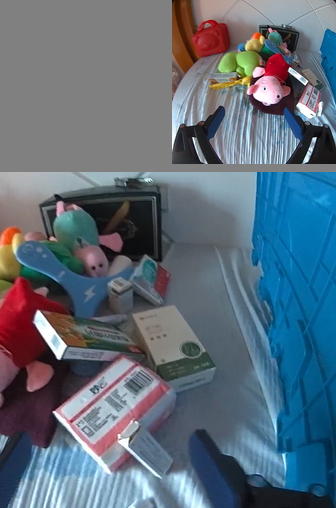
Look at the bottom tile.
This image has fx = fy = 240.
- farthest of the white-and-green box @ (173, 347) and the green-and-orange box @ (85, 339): white-and-green box
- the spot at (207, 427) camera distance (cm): 28.0
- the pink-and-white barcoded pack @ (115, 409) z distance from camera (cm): 24.0
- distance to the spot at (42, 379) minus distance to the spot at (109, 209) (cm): -17.6
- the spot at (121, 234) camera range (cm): 49.8
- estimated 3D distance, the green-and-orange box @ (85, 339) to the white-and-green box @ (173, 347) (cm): 11.9
